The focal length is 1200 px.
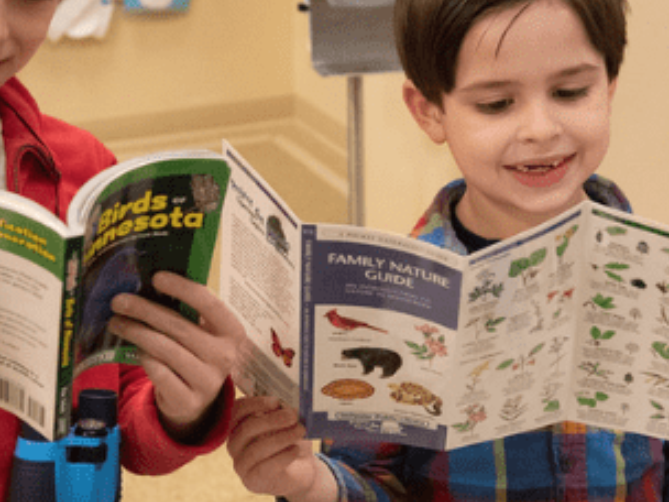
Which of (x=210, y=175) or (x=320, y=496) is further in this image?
(x=320, y=496)

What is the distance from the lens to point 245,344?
0.90 m

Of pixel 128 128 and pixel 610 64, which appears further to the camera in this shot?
pixel 128 128

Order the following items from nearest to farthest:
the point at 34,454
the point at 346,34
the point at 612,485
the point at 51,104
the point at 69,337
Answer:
the point at 69,337
the point at 34,454
the point at 612,485
the point at 346,34
the point at 51,104

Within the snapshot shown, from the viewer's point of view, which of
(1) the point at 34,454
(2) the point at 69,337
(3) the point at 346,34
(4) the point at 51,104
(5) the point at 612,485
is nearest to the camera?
(2) the point at 69,337

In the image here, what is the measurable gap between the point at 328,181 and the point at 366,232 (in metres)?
2.94

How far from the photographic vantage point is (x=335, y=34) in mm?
2198

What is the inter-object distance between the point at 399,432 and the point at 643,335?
0.67 ft

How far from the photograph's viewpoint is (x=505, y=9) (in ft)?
3.27

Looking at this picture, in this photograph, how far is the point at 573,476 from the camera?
3.41 feet

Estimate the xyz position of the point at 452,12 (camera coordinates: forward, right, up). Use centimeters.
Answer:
(101, 10, 20)

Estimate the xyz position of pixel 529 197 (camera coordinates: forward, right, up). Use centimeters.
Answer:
(101, 16, 5)

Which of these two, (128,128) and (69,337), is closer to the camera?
(69,337)

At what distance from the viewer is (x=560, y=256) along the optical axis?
0.90m

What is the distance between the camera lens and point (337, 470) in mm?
1019

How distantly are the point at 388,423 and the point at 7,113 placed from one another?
39 cm

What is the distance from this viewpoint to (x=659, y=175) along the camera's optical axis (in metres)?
2.45

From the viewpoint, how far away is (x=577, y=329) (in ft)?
3.09

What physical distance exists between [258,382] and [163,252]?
153 millimetres

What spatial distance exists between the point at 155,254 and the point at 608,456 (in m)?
0.46

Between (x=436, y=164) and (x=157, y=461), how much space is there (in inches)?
66.5

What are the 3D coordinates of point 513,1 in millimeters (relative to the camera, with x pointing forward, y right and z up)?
(996, 149, 207)

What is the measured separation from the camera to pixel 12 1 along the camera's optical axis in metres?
0.84
